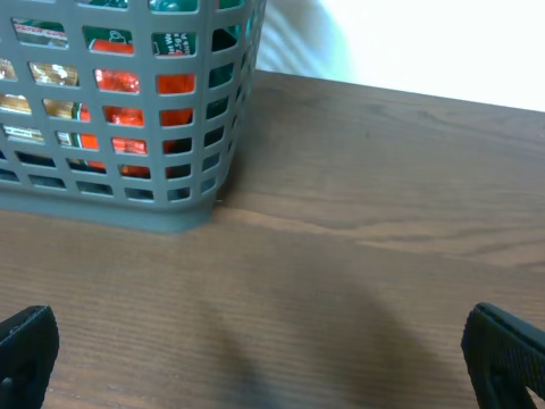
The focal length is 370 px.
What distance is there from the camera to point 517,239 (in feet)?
1.168

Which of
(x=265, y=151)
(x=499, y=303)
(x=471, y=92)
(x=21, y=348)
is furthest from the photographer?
(x=471, y=92)

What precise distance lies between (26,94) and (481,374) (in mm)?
260

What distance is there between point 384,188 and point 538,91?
0.373 m

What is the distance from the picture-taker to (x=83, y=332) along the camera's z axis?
242 millimetres

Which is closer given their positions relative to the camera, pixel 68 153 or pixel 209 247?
pixel 68 153

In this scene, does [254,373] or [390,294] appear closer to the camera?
[254,373]

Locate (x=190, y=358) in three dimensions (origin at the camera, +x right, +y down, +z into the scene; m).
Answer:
(-0.053, 0.100, 0.237)

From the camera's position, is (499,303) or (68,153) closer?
(68,153)

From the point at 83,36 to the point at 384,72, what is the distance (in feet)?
1.613

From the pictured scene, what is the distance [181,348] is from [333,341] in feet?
0.340

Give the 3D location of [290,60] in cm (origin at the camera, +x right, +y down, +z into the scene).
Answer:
(2.8, -23.0, 58.8)

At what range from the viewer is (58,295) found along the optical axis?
10.19 inches

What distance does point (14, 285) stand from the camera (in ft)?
0.857

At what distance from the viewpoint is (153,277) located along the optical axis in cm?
28.0

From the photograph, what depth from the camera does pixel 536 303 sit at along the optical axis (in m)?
0.300

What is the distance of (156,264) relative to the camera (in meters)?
0.289

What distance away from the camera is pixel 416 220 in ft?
1.183

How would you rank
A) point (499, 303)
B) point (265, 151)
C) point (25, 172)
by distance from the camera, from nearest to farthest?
point (25, 172) → point (499, 303) → point (265, 151)

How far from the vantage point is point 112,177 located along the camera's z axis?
0.265 m

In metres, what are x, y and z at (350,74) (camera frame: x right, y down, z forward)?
(0.124, -0.208, 0.589)

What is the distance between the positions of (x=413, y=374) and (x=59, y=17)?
0.298 meters

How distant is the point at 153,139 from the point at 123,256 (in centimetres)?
10.9
